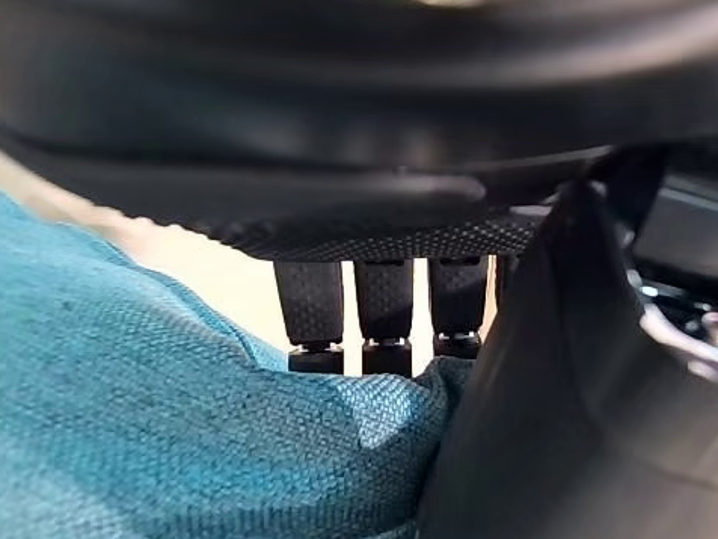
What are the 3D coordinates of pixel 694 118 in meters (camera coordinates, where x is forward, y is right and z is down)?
(0.048, 0.037, -0.017)

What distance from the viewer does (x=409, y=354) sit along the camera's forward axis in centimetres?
13.8

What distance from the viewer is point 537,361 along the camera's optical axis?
61mm

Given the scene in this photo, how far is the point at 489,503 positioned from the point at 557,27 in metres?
0.064

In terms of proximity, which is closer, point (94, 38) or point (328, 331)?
point (94, 38)

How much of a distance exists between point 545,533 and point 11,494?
0.100 meters

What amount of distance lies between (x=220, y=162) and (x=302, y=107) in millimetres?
15

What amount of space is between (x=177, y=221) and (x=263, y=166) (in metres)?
0.018

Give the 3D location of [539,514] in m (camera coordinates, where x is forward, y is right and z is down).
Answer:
(0.060, 0.025, 0.034)

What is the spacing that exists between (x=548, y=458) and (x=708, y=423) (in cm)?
2.0

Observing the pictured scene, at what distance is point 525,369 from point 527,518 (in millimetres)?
22

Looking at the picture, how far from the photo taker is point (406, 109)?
53 mm

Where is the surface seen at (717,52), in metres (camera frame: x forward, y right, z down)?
(0.042, 0.035, -0.021)

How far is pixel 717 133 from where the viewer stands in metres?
0.049

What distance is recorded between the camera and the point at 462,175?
0.064 m

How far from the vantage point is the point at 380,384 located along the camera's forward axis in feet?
0.279

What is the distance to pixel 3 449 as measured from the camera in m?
0.099

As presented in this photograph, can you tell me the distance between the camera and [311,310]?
137 millimetres

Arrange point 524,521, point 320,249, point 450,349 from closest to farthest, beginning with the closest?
point 524,521
point 320,249
point 450,349

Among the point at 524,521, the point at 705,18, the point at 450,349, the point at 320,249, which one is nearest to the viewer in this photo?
the point at 705,18

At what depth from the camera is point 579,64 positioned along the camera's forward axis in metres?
0.046

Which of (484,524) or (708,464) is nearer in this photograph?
(708,464)
